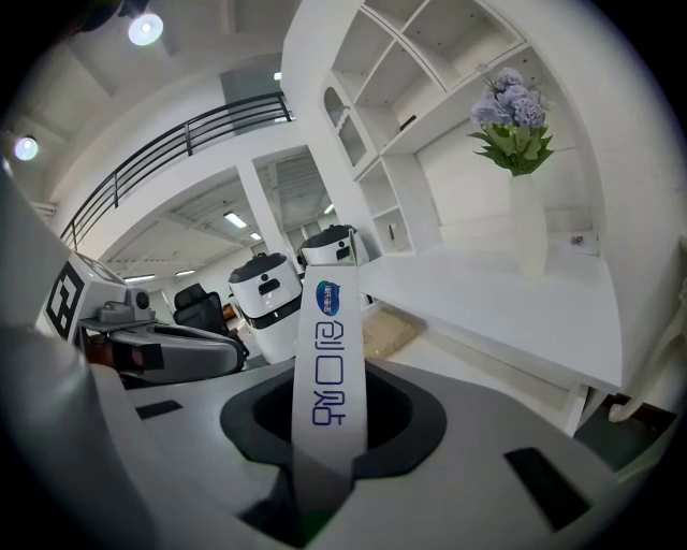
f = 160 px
Point (x=224, y=198) appears at a camera distance of 2.46 m.
Measured from the camera, point (x=344, y=202) is 1.70 m away.
The distance between the lens and point (x=307, y=150) is 1.99 m.
The 3D distance between point (x=413, y=165) and point (x=224, y=198) comes to 3.18 m.
From where the picture was taken, point (x=360, y=186) is about 0.90 m away.
The camera sees point (x=349, y=387) at a depth of 0.07 m.
In this image, the depth of point (x=291, y=197) is roughly 3.44 m.
